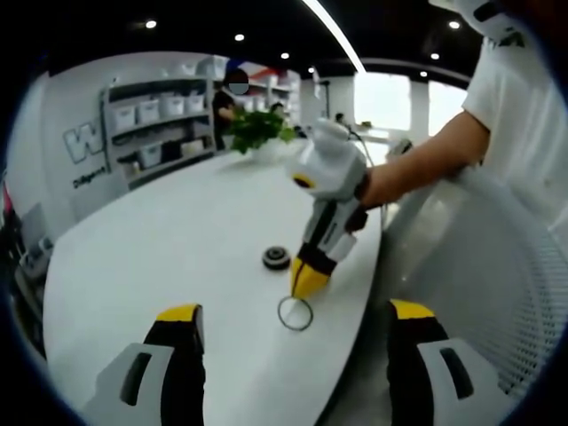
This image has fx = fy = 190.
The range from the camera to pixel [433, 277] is 0.18m.
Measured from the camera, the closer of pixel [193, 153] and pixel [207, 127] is pixel [193, 153].
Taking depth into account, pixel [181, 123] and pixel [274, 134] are 2.25m apart.
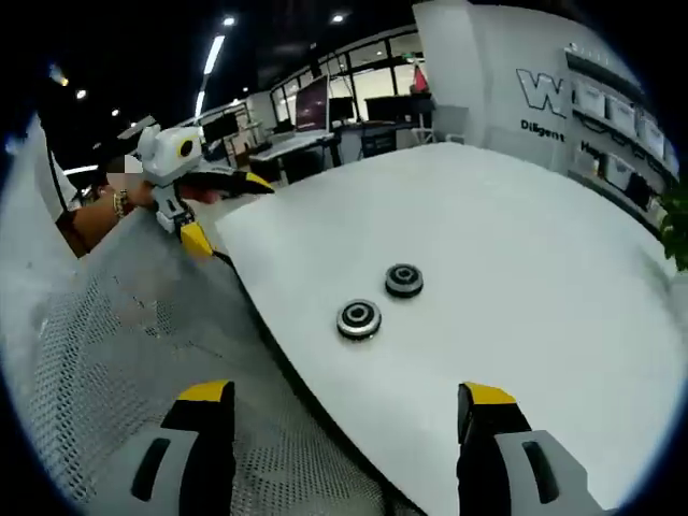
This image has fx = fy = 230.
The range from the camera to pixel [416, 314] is 0.22m.
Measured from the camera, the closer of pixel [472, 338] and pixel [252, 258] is pixel [472, 338].
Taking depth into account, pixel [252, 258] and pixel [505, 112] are 2.03m apart.
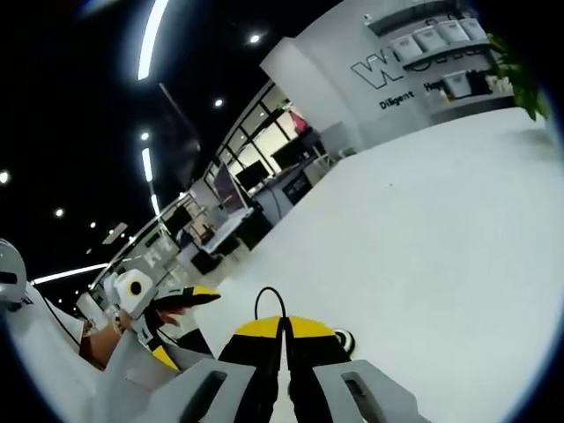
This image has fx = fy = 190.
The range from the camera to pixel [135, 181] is 2.86m.
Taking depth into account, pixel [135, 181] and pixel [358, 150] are 4.06m apart.
